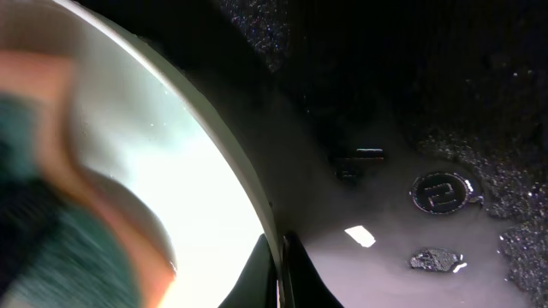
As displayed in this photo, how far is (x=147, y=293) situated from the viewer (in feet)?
0.421

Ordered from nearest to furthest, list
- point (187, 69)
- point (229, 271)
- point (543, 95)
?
point (543, 95)
point (187, 69)
point (229, 271)

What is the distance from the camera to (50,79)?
9.8 centimetres

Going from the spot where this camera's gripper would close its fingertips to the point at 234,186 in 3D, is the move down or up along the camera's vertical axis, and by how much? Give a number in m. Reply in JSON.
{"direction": "up", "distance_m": 0.024}

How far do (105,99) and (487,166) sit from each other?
0.387 ft

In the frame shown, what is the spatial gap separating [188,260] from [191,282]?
0.043ft

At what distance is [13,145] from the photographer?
4.28 inches

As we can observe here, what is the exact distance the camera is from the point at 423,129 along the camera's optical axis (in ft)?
0.236

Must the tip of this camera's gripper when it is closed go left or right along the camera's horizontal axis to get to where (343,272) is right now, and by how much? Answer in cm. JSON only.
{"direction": "right", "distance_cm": 2.6}

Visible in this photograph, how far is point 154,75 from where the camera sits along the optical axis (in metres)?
0.086

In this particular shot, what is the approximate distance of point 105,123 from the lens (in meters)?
0.100

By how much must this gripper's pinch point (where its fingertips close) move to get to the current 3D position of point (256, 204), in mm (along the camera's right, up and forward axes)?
(-5, 18, -2)

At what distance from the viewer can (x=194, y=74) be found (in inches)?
3.31

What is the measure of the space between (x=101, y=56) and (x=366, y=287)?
0.394ft

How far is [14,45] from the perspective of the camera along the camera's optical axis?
3.71 inches

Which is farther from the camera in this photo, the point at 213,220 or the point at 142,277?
the point at 142,277

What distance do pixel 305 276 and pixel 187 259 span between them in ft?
0.232

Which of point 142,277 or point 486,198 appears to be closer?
point 486,198

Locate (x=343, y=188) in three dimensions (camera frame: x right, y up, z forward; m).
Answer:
(0.022, -0.011, 0.085)

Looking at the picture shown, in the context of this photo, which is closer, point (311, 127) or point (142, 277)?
point (311, 127)

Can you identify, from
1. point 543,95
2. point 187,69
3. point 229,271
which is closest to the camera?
point 543,95

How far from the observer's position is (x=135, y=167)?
0.344ft

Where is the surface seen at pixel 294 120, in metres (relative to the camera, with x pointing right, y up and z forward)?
(0.007, 0.009, 0.081)

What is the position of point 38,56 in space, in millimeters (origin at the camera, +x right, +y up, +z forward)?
(-80, 33, 95)

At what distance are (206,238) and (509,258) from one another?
9.9cm

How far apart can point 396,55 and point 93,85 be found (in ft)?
0.314

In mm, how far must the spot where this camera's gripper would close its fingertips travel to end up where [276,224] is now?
10
